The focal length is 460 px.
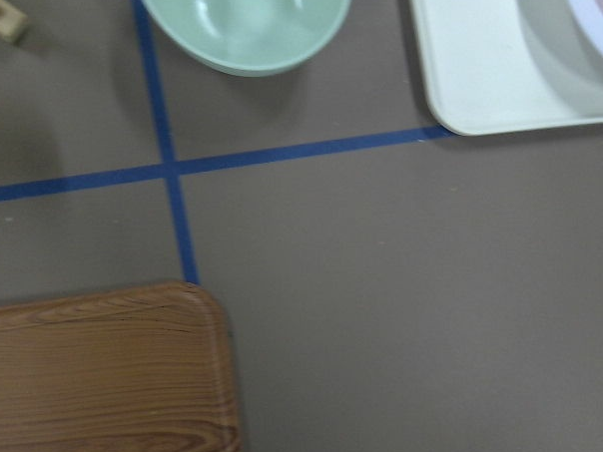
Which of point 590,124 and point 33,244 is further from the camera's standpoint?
point 590,124

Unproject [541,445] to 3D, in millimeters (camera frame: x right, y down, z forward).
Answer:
(178, 163, 340)

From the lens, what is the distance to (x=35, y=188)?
0.32m

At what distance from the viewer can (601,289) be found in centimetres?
35.2

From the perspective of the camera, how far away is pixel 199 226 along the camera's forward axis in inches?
13.31

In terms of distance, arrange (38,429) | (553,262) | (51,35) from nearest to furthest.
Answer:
1. (38,429)
2. (51,35)
3. (553,262)

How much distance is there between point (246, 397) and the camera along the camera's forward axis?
324mm

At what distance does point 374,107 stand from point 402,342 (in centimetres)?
17.8

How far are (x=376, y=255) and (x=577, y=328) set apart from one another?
16.3cm

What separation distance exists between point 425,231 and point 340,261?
0.225ft

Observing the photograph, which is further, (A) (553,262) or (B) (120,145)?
(A) (553,262)

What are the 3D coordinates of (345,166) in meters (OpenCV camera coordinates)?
(0.034, -0.045, 0.351)

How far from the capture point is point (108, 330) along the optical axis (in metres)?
0.31

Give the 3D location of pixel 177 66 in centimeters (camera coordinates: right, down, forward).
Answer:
(-8.9, -11.5, 33.5)

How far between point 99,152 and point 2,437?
0.20m

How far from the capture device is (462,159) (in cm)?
35.5

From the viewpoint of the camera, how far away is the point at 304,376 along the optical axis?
326mm

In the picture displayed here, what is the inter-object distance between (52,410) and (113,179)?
0.16 m

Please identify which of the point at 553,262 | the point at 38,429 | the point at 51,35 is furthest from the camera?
the point at 553,262

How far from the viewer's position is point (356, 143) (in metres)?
0.35

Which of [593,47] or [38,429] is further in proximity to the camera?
[593,47]

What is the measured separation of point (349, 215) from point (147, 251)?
14.8 centimetres

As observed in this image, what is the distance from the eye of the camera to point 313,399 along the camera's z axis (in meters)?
0.32
